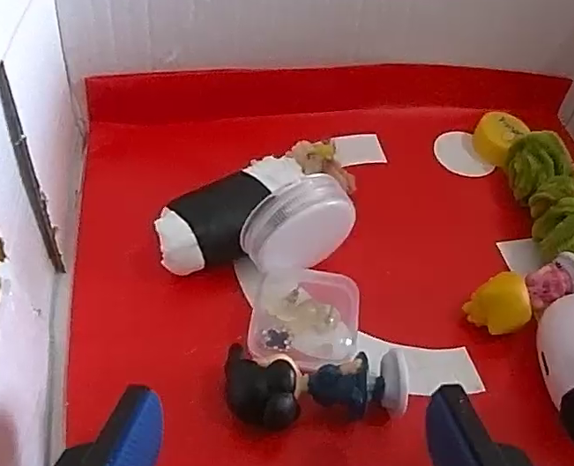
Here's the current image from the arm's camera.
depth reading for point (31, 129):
160 mm
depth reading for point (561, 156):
223 mm
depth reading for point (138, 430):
101 mm
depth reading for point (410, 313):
190 mm
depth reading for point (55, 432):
147 mm
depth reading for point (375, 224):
220 mm
